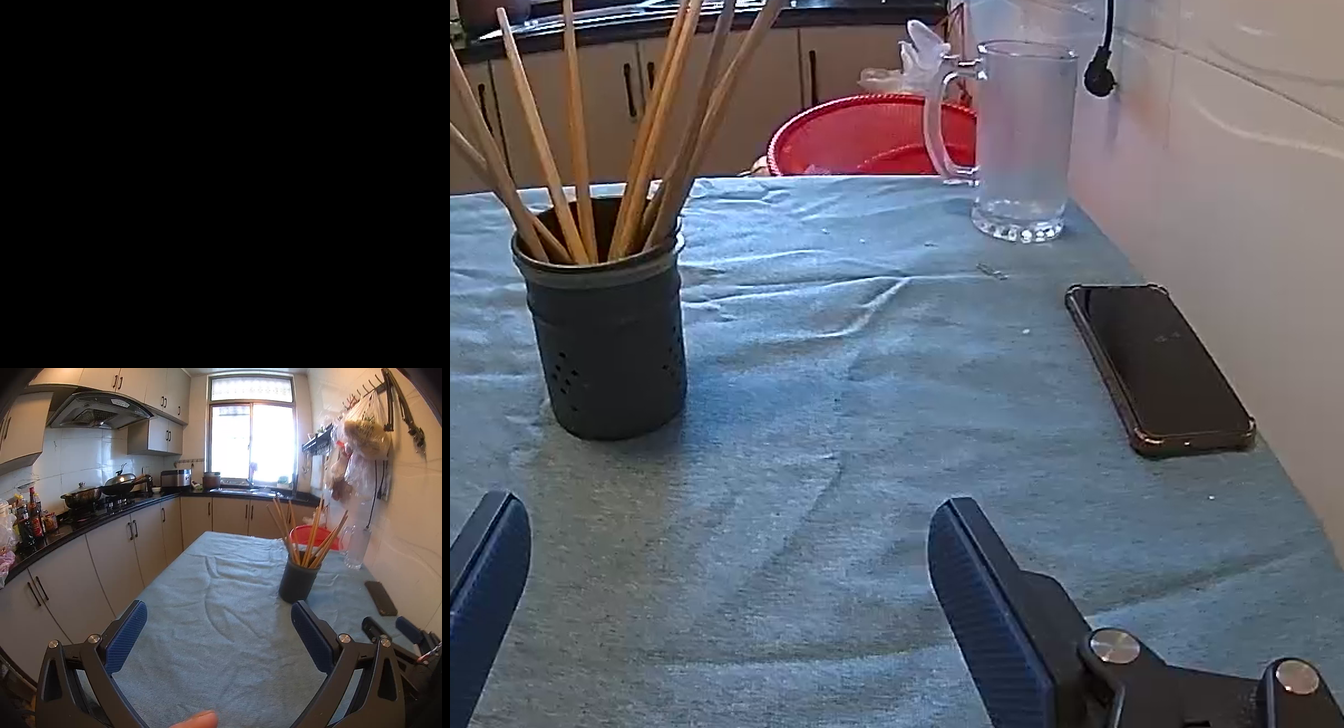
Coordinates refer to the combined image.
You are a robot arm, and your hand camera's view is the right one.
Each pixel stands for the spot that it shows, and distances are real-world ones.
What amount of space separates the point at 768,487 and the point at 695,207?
1.126 ft

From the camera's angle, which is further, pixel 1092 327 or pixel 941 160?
pixel 941 160

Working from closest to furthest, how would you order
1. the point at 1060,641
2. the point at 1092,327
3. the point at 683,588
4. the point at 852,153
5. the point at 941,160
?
the point at 1060,641
the point at 683,588
the point at 1092,327
the point at 941,160
the point at 852,153

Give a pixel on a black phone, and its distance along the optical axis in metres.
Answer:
[1159, 369], 0.390 metres

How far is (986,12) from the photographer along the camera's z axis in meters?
1.122

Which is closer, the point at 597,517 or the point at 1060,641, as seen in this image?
the point at 1060,641

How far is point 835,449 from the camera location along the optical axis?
33.2 cm

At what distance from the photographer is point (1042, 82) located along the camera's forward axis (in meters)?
0.484

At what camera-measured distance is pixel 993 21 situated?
1101 mm

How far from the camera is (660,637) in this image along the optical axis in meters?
0.233

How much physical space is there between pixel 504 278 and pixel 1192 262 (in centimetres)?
60.5

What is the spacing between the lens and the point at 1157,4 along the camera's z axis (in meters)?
0.593

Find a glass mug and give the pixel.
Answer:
(1020, 145)

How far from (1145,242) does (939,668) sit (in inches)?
22.97

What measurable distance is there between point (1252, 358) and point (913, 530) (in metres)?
0.388

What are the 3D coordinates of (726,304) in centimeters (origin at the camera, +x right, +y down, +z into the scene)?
(-11.1, -3.9, 43.7)

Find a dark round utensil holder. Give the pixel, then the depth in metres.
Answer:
(615,335), 0.289 metres

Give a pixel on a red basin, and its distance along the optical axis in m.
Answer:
[869, 134], 1.028 m

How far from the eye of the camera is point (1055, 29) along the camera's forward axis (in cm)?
85.2

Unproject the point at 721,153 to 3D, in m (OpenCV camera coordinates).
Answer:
(-0.396, -0.489, 1.502)

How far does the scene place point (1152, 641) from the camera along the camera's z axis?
9.76 inches
